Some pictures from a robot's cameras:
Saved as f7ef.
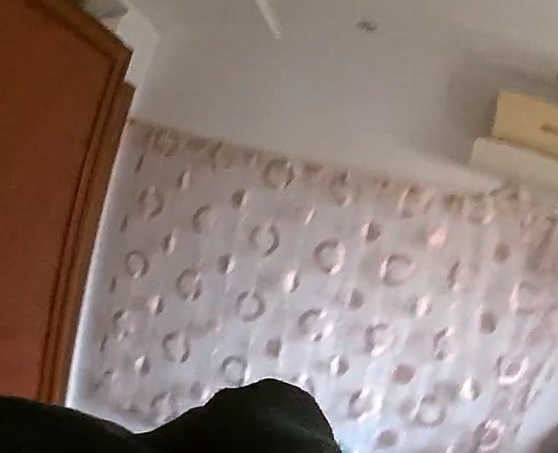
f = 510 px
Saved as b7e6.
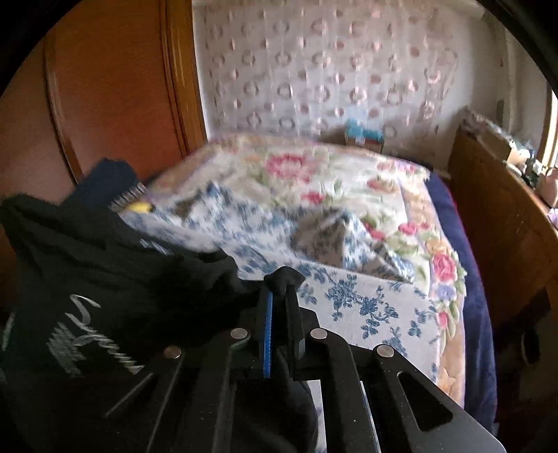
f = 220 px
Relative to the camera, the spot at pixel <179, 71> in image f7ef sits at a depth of 273 cm.
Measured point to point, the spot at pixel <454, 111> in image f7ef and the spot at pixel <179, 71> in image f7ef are 143 cm apart.
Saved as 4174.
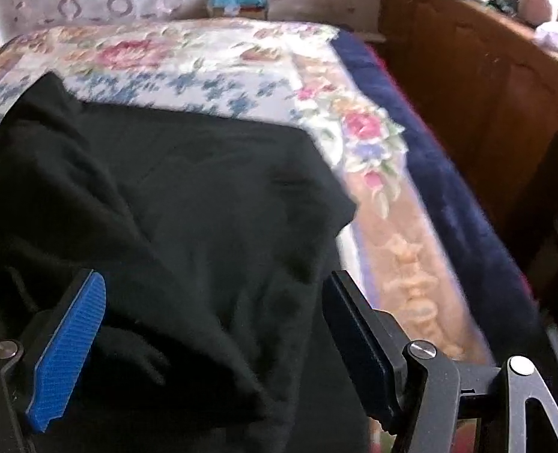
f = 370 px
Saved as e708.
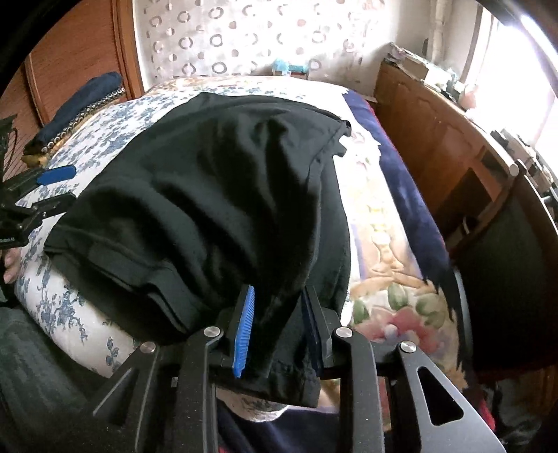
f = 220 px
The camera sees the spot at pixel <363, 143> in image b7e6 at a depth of 157 cm.
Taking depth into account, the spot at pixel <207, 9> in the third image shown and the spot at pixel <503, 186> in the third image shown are 179 cm apart.
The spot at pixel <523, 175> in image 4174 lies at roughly 118 cm from the camera.
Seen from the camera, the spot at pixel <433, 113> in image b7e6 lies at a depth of 127 cm.
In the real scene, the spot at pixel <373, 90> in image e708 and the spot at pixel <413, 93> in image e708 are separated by 66 cm, point to point.
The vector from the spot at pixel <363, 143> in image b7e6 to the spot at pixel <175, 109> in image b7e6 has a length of 138 cm.
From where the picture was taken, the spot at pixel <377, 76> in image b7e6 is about 126 cm away.
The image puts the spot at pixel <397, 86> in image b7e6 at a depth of 125 cm.
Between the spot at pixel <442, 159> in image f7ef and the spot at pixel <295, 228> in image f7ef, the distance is 77 cm.
